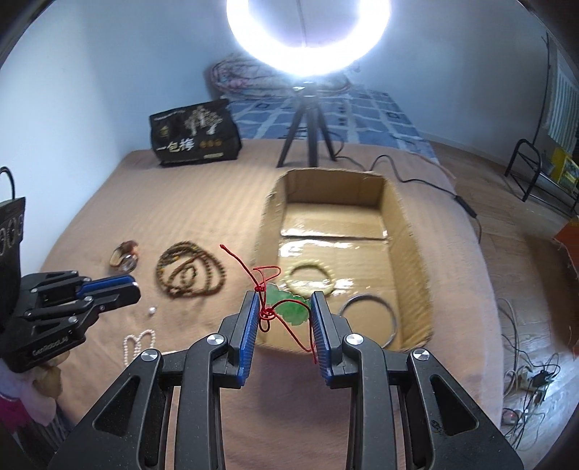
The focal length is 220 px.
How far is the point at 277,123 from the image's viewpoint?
0.699m

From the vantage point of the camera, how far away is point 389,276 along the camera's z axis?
265mm

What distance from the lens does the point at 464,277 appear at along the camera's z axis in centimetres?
25.5

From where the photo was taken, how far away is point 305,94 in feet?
1.073

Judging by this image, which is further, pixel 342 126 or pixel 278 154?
pixel 342 126

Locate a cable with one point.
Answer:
(465, 206)

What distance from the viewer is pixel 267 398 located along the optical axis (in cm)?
18.7

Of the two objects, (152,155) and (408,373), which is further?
(152,155)

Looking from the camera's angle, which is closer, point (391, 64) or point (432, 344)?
point (432, 344)

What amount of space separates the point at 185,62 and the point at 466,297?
1.280m

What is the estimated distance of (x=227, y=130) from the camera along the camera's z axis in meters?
0.460

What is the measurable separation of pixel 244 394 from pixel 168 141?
0.565 meters

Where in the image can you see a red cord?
(266,275)

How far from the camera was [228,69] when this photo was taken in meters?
0.867

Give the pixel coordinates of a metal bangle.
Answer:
(369,318)

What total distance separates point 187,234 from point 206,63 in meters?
1.107

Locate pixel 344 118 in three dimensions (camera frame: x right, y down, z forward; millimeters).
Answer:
(220, -448, 713)

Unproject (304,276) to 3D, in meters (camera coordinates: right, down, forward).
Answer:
(0.025, 0.045, 0.278)

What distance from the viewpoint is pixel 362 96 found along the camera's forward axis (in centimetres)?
101.6

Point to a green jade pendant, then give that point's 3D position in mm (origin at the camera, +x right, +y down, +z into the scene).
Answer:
(294, 310), at (6, 43, 132)

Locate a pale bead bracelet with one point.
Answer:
(310,278)

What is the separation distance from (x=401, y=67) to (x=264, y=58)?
1.395m
